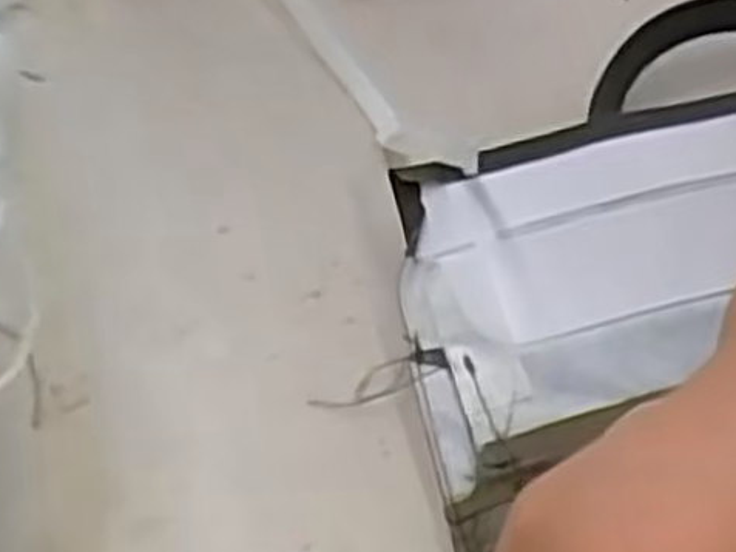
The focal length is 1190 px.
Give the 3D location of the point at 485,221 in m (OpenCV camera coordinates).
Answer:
(0.034, -0.016, 0.345)

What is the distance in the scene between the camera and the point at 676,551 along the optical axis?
0.20m

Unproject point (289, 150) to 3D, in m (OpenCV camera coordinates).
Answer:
(-0.024, -0.041, 0.402)

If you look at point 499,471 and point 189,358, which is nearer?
point 499,471

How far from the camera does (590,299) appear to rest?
0.32 meters

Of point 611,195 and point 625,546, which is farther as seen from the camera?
point 611,195

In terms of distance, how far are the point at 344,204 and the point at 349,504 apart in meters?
0.11

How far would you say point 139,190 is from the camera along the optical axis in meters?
0.39

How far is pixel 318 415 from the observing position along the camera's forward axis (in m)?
0.33

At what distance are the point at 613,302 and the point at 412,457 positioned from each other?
68 mm

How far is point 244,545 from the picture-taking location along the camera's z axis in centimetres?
30.3

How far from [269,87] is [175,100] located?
0.102ft

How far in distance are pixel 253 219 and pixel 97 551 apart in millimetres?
114

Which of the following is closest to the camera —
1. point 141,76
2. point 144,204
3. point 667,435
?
point 667,435

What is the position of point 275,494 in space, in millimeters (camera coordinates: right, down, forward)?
(-22, 55, 313)

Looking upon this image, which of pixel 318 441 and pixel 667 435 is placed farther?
pixel 318 441

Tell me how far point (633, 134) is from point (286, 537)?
155mm

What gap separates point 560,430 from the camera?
0.990 ft

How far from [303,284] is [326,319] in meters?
0.01

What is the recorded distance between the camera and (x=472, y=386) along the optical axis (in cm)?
31.4

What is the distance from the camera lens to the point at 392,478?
1.012ft

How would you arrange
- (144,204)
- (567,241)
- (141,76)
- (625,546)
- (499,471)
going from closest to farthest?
1. (625,546)
2. (499,471)
3. (567,241)
4. (144,204)
5. (141,76)

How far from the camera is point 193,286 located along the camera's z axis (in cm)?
36.6
